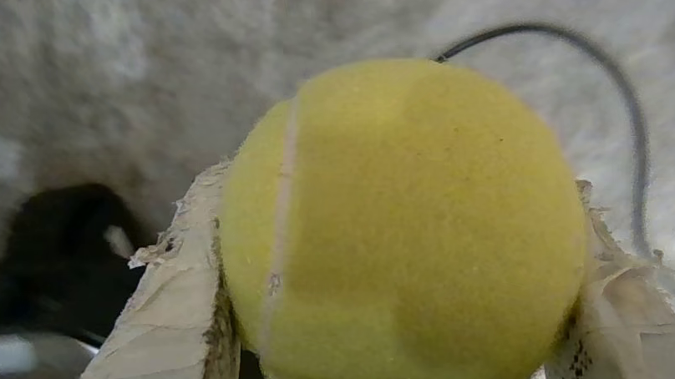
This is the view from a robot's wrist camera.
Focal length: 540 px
camera range to the spot at pixel column 616, row 128 (centimeters) ... 48.1
more distant: the spot at pixel column 575, row 94 or the spot at pixel column 18, row 298 ... spot at pixel column 575, row 94
distant one of the spot at pixel column 114, row 303, the spot at pixel column 143, row 14 ... spot at pixel column 143, row 14
camera depth of the spot at pixel column 124, row 135 (centimeters) ... 52.5
d(the spot at pixel column 143, row 14, the spot at pixel column 124, row 135) (centimeters) ... 12.0
the spot at pixel column 673, row 250 camera range (centimeters) ... 53.7
the spot at pixel column 616, row 128 / the spot at pixel column 575, row 94 distance (centimeters) ... 5.2
